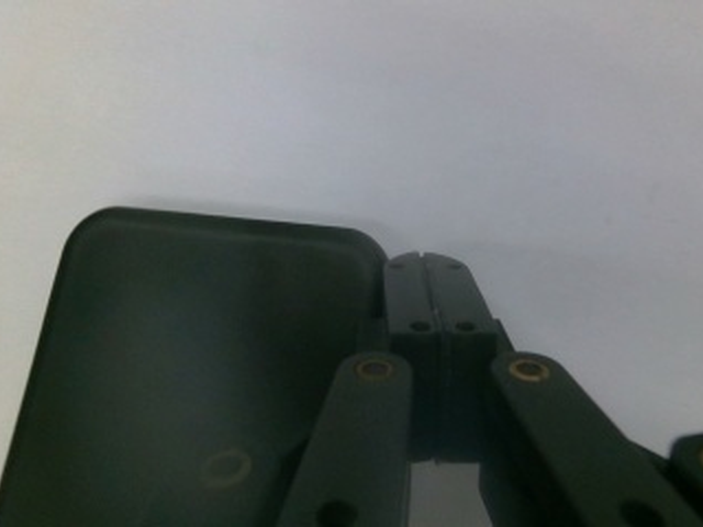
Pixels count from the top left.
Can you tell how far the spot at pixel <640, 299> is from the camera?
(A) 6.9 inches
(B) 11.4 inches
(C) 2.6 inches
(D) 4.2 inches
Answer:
D
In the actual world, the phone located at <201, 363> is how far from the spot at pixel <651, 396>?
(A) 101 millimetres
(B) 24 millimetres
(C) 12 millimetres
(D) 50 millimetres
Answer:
A
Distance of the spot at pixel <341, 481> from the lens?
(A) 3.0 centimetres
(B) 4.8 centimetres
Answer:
B
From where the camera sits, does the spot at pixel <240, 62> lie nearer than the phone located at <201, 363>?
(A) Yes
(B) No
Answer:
B
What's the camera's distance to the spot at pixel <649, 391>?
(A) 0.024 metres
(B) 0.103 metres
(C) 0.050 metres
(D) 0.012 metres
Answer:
B
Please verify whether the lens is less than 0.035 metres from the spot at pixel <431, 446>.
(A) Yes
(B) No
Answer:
B
